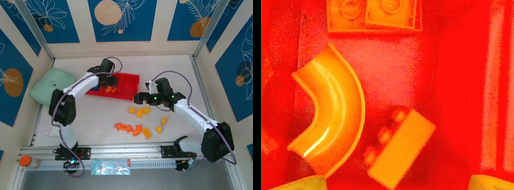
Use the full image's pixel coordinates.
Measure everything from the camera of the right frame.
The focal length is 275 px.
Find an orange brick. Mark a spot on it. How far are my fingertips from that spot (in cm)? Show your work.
Where the fingertips would meet: pixel (397, 189), depth ≈ 9.4 cm
Orange brick: pixel (400, 147), depth ≈ 16.7 cm
Forward = object depth − fingertip depth = 16.7 − 9.4 = 7.3 cm
Right of the fingertips ≈ 0.3 cm
Down from the fingertips ≈ 0.2 cm
Straight-line distance = √(forward² + right² + down²) = √(7.3² + 0.3² + 0.2²) = 7.3 cm
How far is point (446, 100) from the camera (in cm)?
17.1
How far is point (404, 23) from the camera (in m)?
0.179
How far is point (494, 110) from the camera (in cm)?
13.0
